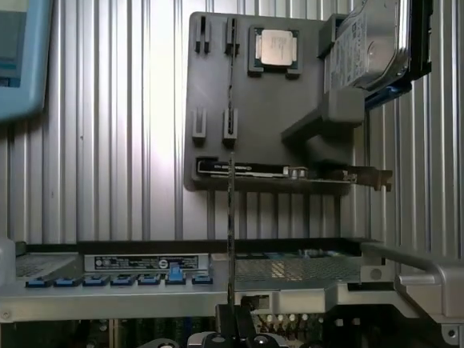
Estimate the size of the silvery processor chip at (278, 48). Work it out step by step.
Actual size ≈ 4.8 cm
Endpoints: (256, 48), (296, 48)
Size in the image = 296 − 256 = 40 px
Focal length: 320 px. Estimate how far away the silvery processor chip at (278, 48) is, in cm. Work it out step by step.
Distance from the camera = focal length × actual size / size in the image = 320 × 4.8 / 40 = 38.4 cm
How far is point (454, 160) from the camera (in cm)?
41.1
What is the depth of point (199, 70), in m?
0.382
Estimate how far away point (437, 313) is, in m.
0.227
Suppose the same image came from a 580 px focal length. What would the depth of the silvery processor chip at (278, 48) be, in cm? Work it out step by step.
Distance from the camera = focal length × actual size / size in the image = 580 × 4.8 / 40 = 69.6 cm
